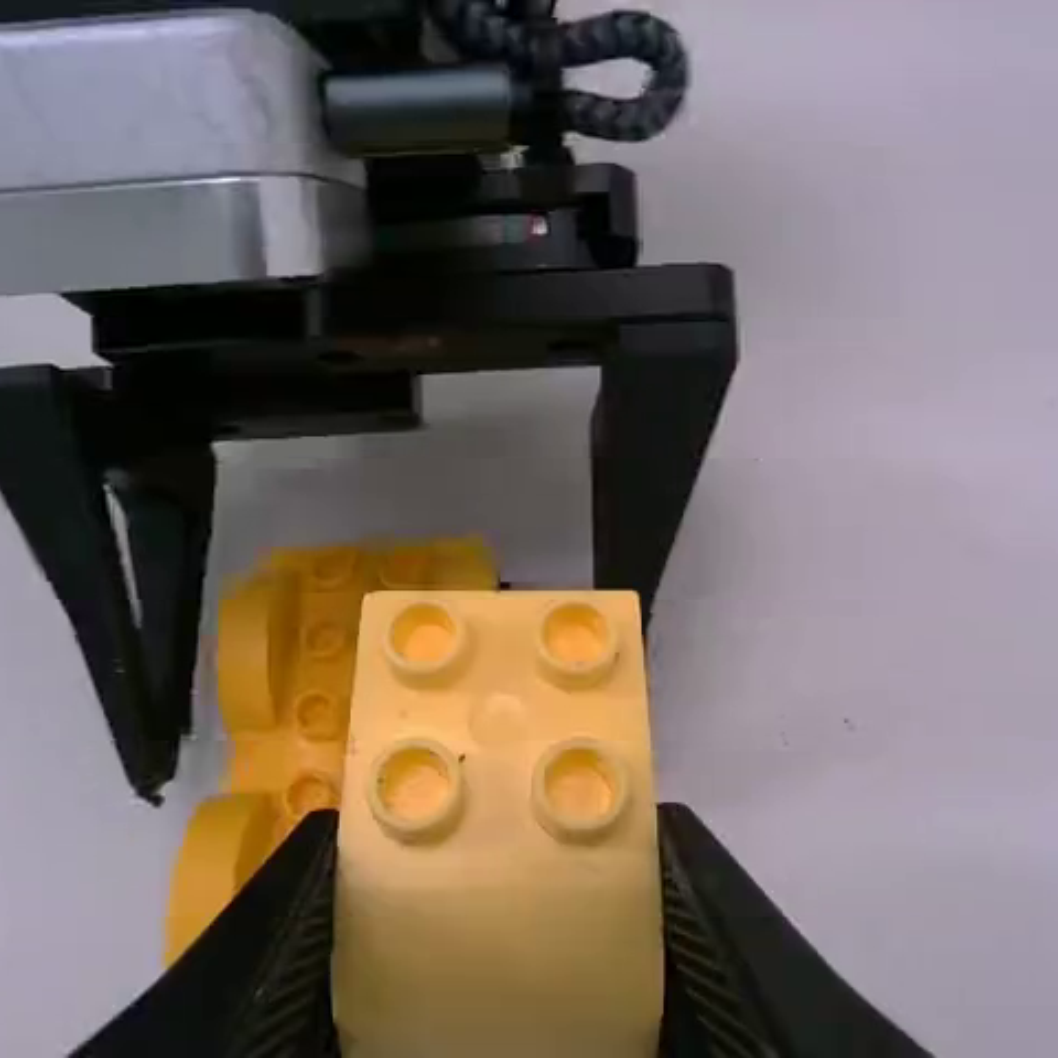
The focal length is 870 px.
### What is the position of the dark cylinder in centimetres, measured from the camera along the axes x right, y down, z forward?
(-0.6, -4.7, 9.4)

